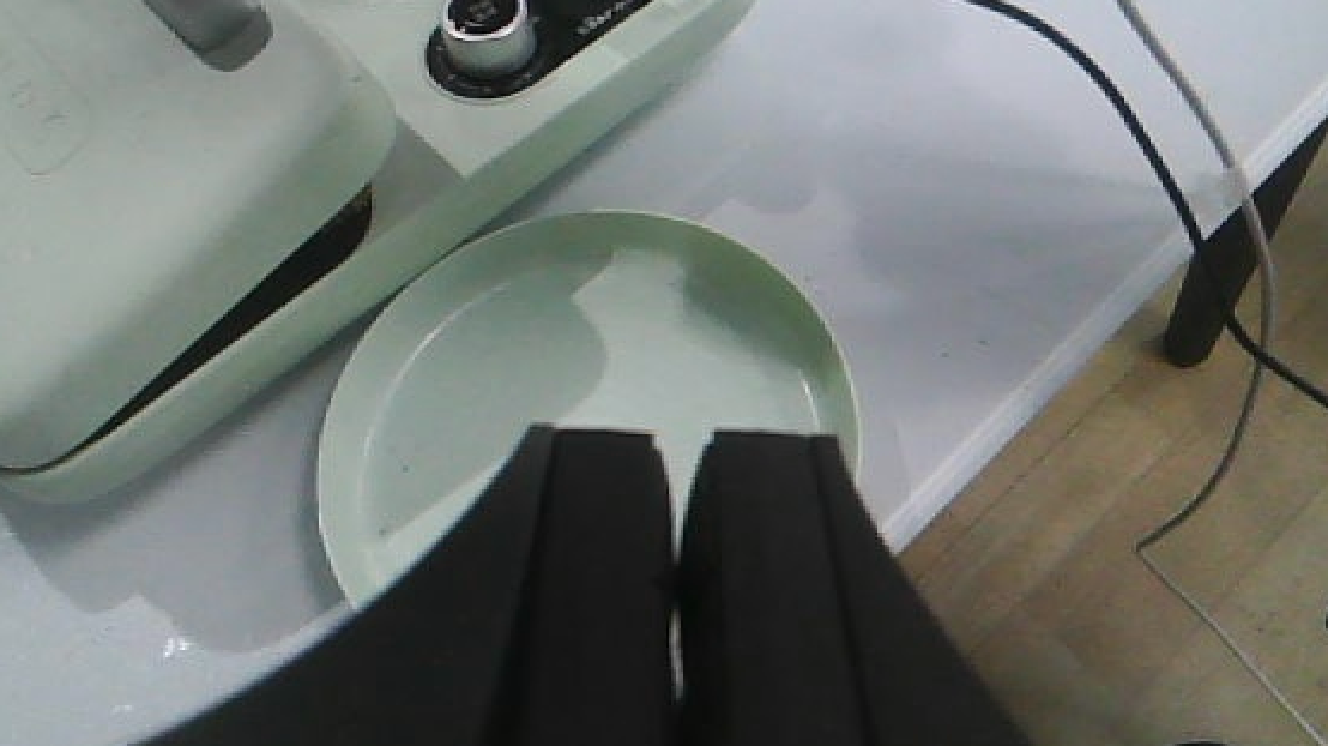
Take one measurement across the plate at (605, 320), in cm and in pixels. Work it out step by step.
True size ≈ 17.7 cm
Edges: (322, 444), (816, 314)
Size in pixels = √((816 − 322)² + (444 − 314)²) = 511 px
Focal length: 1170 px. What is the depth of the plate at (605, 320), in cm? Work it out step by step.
Distance = focal length × true size / size in pixels = 1170 × 17.7 / 511 = 40.5 cm
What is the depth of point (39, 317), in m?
0.339
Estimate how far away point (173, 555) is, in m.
0.405
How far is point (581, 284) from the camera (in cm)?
44.6
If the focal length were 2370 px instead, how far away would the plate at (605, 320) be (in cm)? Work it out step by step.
Distance = focal length × true size / size in pixels = 2370 × 17.7 / 511 = 82.1 cm
